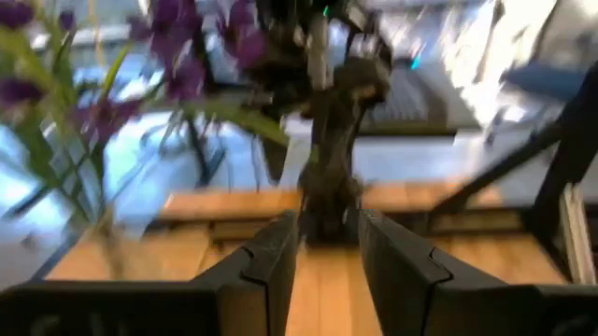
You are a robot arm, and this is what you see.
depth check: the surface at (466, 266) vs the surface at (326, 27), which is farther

the surface at (326, 27)

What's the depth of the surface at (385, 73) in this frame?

30.9 cm

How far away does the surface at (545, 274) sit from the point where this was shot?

46.3 cm

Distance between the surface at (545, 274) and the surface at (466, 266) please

54.0 cm

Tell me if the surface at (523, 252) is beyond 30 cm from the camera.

yes

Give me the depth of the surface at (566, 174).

44.8 cm

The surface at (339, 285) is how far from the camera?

48.8 cm

